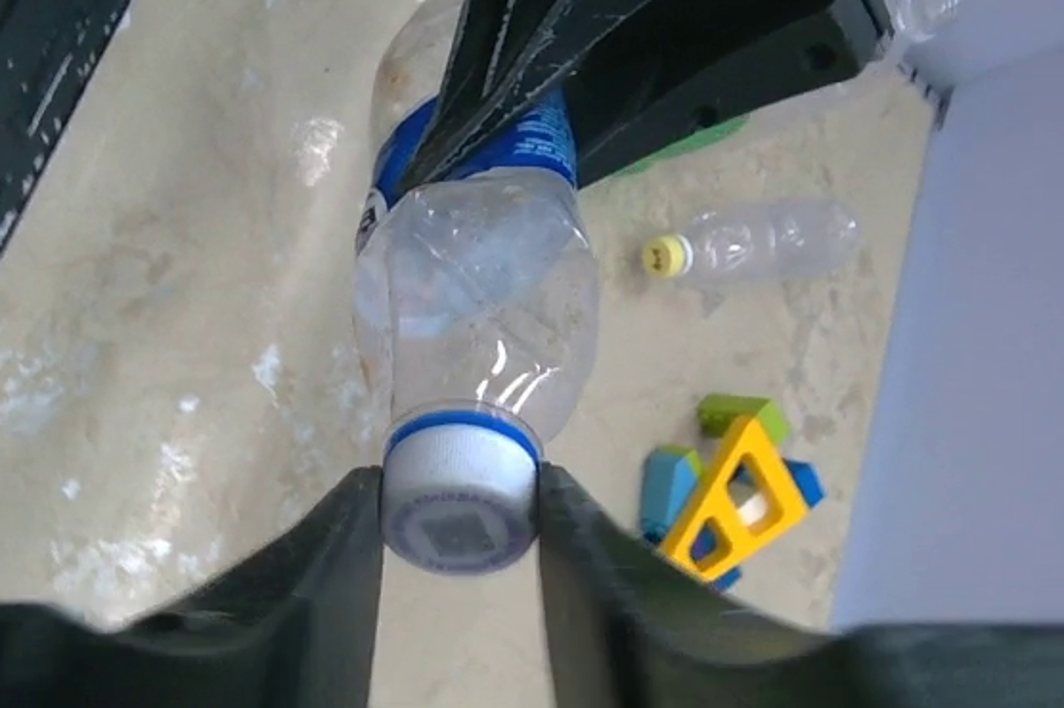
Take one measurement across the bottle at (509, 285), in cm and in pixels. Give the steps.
Real span ~ 5.6 cm
Opposite edges: (354, 285), (596, 285)
Span in the image = 596 - 354 = 242 px
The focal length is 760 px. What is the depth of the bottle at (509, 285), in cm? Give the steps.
Depth = focal length * real span / span in the image = 760 * 5.6 / 242 = 17.6 cm
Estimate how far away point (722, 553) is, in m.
0.54
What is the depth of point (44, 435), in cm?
36.6
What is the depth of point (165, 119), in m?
0.40
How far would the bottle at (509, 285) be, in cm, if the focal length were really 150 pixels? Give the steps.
Depth = focal length * real span / span in the image = 150 * 5.6 / 242 = 3.5 cm
